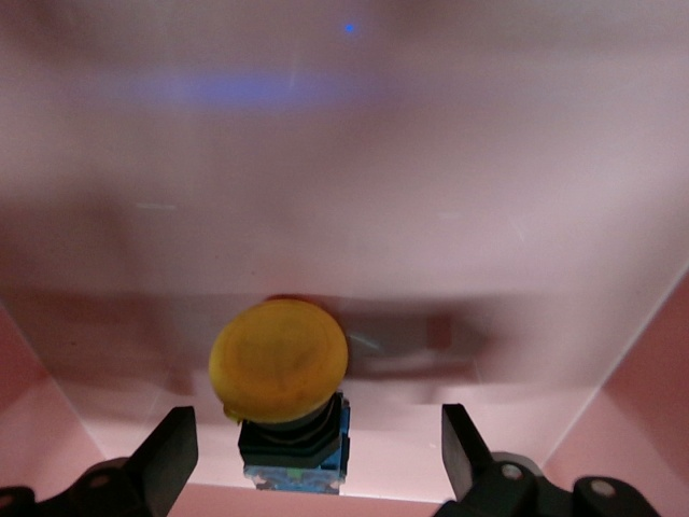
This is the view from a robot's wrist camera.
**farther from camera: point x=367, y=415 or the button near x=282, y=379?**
point x=367, y=415

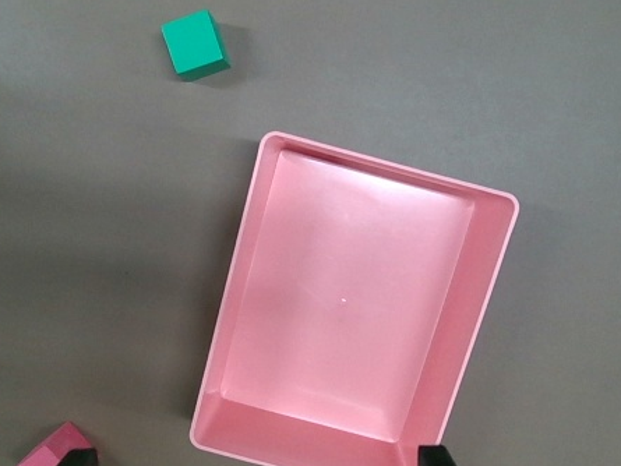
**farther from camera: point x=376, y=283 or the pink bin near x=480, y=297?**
point x=376, y=283

